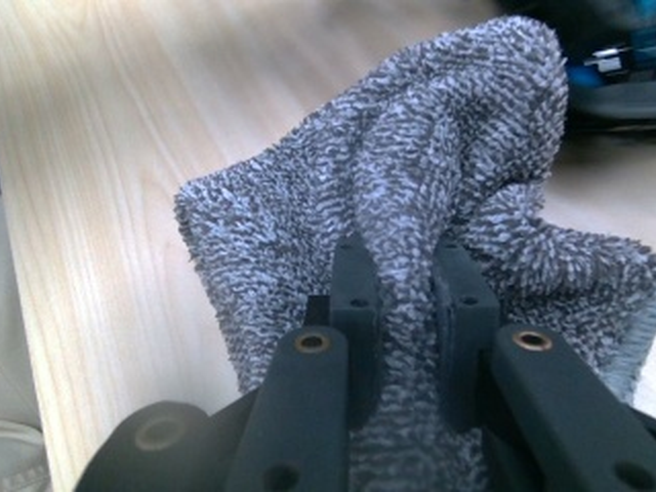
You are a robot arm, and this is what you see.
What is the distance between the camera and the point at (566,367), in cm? 5.9
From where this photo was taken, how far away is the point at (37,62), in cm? 28.3
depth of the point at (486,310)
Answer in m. 0.069
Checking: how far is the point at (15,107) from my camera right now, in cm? 27.0
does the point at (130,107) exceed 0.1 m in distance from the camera Yes.
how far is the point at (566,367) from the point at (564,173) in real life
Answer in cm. 11.4
